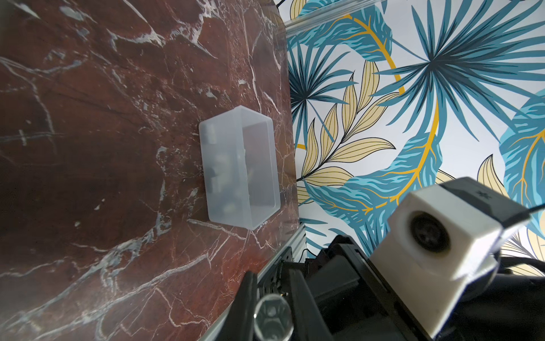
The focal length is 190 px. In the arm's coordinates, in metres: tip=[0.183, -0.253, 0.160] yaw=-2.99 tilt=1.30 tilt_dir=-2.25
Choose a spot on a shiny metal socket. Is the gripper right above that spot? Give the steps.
Shiny metal socket: at (272, 317)
Going straight down, the gripper lands at: (91, 258)
Offset right in the image ≈ -0.028 m, after correcting for the viewing angle (in raw pixels, the point is right of the landing spot)
Offset up in the image ≈ -0.005 m
Image right, in the arm's axes = (cos(yaw), sin(yaw)) = (cos(-2.99), sin(-2.99)) = (-0.989, -0.151)
Image up, in the arm's axes = (-sin(yaw), cos(yaw)) = (0.151, -0.989)
Move = offset right × image right + offset up × image up = -0.028 × (-0.989, -0.151) + (-0.005) × (0.151, -0.989) = (0.027, 0.009) m
Goal = tip + move = (0.183, -0.253) + (0.027, 0.009) = (0.210, -0.244) m
Distance to move = √(0.027² + 0.009²) = 0.028 m
Lined up (within 0.02 m)? 0.028 ≥ 0.02, so no
